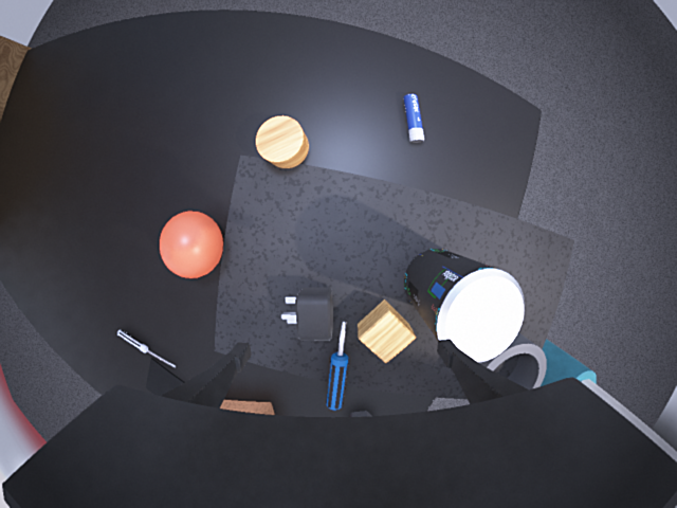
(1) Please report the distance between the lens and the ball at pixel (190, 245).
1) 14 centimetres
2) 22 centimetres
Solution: 2) 22 centimetres
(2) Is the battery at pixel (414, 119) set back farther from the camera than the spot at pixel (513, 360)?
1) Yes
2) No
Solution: 2) No
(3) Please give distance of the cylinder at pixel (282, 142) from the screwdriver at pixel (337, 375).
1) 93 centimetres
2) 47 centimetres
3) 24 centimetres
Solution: 3) 24 centimetres
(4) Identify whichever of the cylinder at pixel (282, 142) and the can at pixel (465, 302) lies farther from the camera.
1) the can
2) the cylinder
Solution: 2) the cylinder
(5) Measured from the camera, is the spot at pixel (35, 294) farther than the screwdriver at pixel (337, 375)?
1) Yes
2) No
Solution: 1) Yes
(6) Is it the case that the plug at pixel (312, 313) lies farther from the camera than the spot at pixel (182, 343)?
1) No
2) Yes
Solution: 1) No
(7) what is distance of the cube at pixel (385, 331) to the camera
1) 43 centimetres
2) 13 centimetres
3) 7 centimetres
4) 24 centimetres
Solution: 4) 24 centimetres
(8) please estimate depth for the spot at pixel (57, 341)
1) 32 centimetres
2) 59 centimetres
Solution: 1) 32 centimetres
